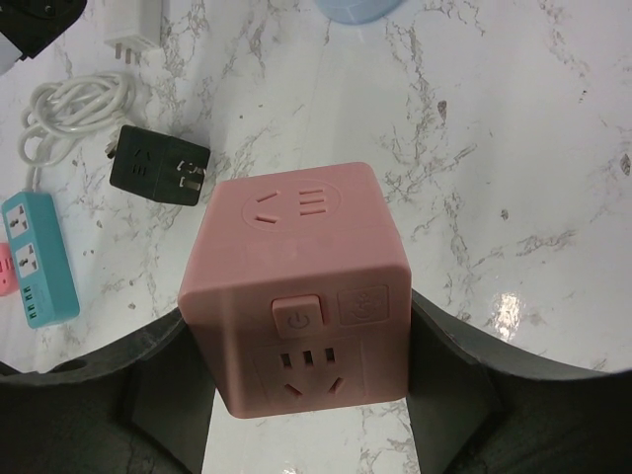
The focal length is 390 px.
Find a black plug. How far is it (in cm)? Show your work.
Location: (161, 168)
Opposite edges: (151, 199), (167, 136)
Size in pixels = sqrt((167 - 151)^2 + (199 - 136)^2) = 65 px
Real size: about 5.7 cm
Depth = focal length * real size / size in pixels = 390 * 5.7 / 65 = 34.2 cm
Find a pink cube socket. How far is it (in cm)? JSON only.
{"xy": [294, 298], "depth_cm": 9.6}
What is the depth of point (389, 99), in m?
0.318
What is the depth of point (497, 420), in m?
0.064
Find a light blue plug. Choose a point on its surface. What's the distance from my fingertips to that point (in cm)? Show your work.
Where the fingertips would meet: at (309, 291), depth: about 14.9 cm
Light blue plug: at (30, 216), depth: about 44.4 cm
Forward = object depth - fingertip depth = 44.4 - 14.9 = 29.5 cm
Right of the fingertips: about -32.8 cm
Down from the fingertips: about -4.5 cm
Distance = sqrt(forward^2 + right^2 + down^2) = sqrt(29.5^2 + (-32.8)^2 + (-4.5)^2) = 44.3 cm
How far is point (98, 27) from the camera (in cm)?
44.6
